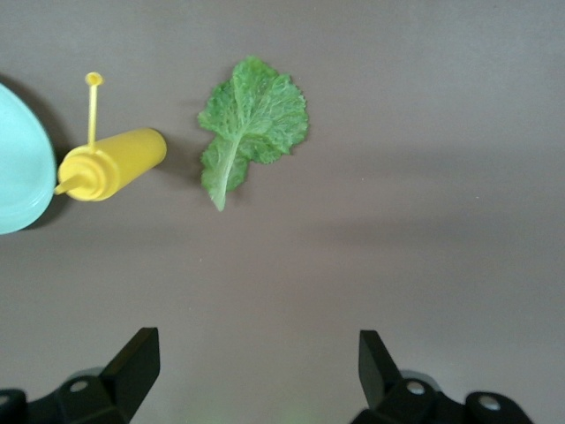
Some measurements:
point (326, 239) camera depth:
46.7 cm
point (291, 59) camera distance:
38.8 cm
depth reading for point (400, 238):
46.8 cm
